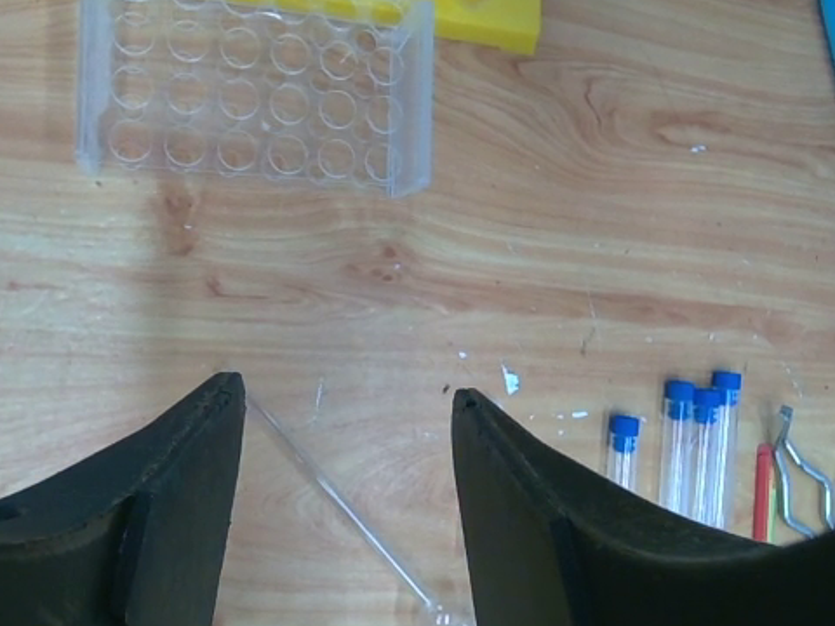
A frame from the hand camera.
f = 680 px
Query: Which side border of the image, right or left, has more space between it and the test tube at (x=621, y=425)? Answer in JSON.
Result: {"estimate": "left"}
Query: After the wrist spins the camera 360 degrees about its viewing axis, where does the test tube at (x=621, y=425) appear, left or right? Answer in JSON.
Result: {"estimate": "right"}
